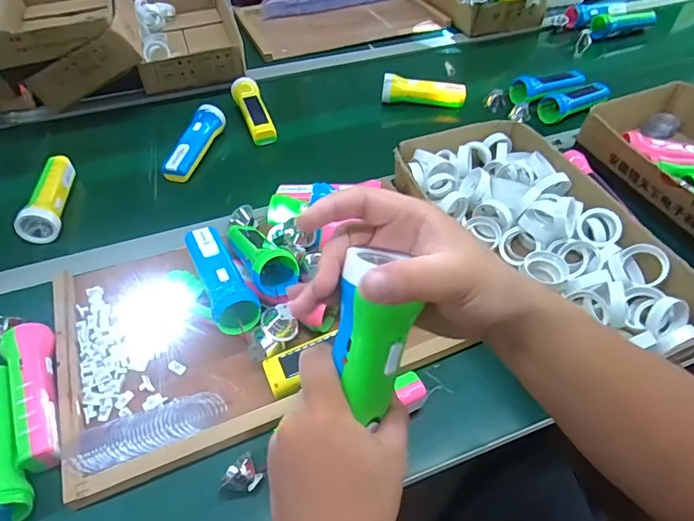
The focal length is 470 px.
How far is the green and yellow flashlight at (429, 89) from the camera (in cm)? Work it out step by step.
Endpoints: (382, 87), (466, 94)
Physical size: about 16.3 cm
Size in the image = sqrt((466 - 382)^2 + (94 - 87)^2) = 84 px
Distance = focal length * physical size / size in the image = 470 * 16.3 / 84 = 91.2 cm
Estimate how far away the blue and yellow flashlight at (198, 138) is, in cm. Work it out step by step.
Endpoints: (216, 106), (170, 181)
Physical size: about 15.1 cm
Size in the image = sqrt((216 - 170)^2 + (181 - 106)^2) = 88 px
Distance = focal length * physical size / size in the image = 470 * 15.1 / 88 = 80.6 cm
